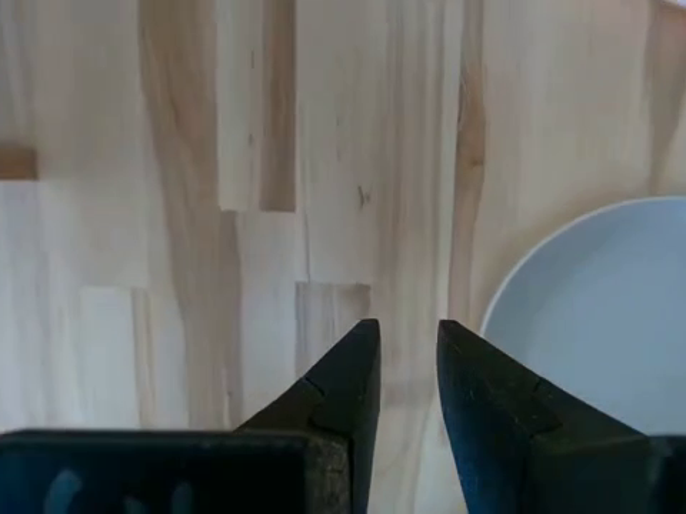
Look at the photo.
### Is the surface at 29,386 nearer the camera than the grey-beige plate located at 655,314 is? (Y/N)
N

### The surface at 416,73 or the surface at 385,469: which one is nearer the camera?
surface at 416,73

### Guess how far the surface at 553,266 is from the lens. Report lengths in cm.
25.0

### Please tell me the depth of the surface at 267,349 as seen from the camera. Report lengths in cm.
28.1

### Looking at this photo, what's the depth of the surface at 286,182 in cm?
26.4

